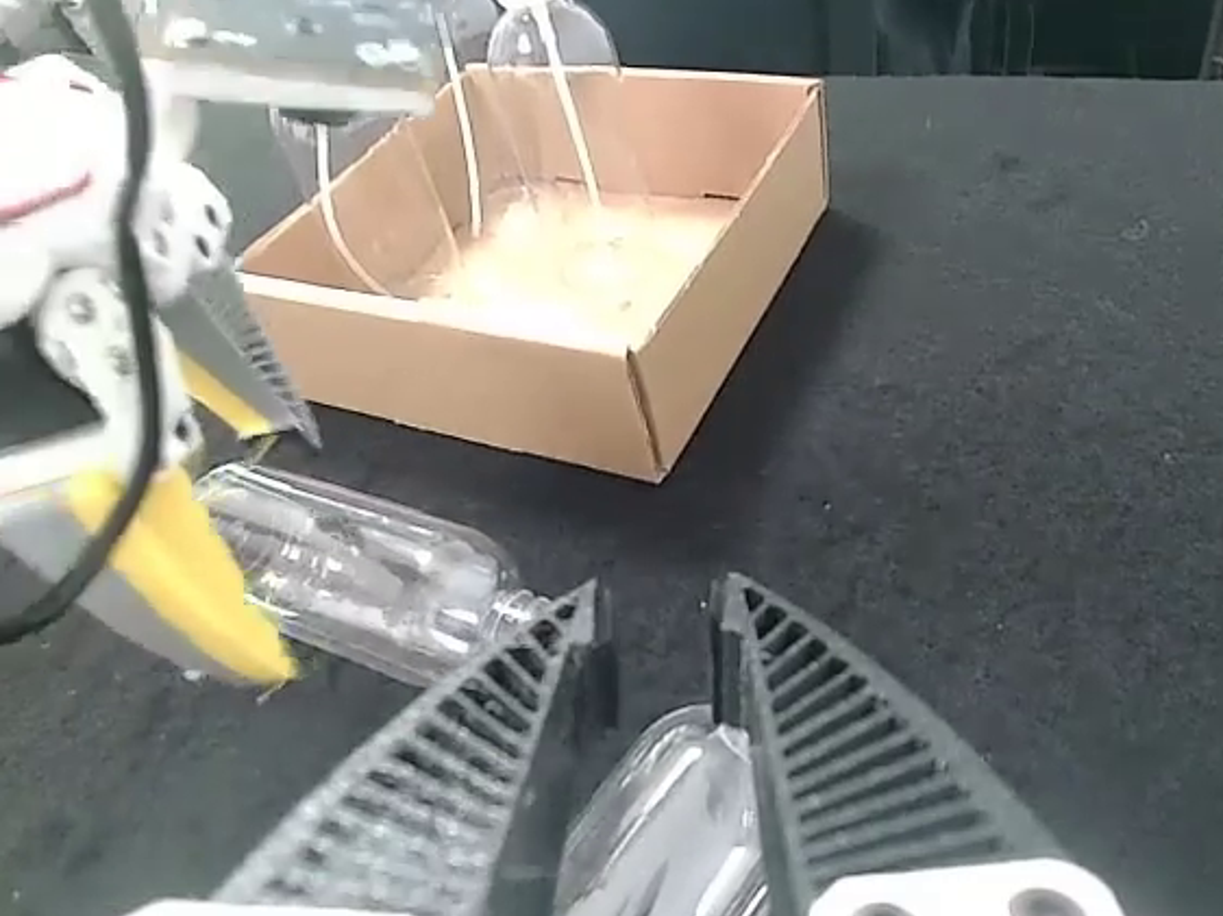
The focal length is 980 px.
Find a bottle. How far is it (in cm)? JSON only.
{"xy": [399, 590], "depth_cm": 24.9}
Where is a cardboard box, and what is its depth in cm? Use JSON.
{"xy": [597, 384], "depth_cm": 25.3}
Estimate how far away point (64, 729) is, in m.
0.25
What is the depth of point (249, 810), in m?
0.23
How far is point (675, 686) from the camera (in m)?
0.23
